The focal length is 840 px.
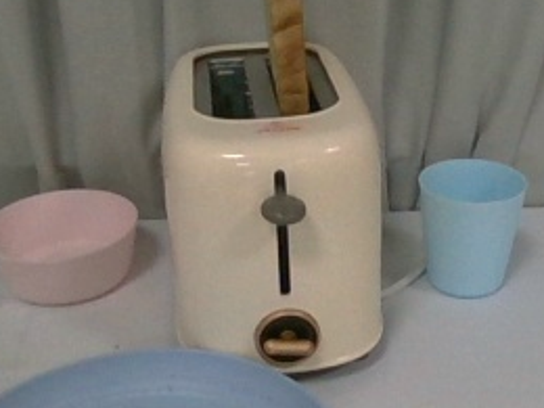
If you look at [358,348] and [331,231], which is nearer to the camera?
[331,231]

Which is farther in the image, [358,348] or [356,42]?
[356,42]

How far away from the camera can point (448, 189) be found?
25.48 inches

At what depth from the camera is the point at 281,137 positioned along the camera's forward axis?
18.66 inches

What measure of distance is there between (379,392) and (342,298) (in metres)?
0.07

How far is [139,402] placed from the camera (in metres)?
0.50

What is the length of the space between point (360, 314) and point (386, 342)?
5.9 cm

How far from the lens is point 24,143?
69.3 cm

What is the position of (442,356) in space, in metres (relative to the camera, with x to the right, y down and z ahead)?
(0.114, 0.102, 0.550)

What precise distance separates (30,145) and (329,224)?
0.32 m

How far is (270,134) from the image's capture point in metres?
0.47

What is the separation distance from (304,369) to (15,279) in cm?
23.5

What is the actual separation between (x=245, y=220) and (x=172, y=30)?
21.2 cm

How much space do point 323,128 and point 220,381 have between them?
164mm

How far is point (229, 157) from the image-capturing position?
46.7 centimetres

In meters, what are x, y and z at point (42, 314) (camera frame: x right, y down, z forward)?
(-0.169, 0.082, 0.613)

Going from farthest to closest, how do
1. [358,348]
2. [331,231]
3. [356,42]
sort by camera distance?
[356,42] > [358,348] > [331,231]

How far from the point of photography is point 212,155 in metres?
0.47

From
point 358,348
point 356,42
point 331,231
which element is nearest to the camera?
point 331,231

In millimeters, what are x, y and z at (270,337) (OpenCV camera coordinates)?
(-1, 82, 502)

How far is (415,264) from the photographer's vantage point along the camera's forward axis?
2.146 ft

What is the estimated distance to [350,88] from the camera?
0.53m
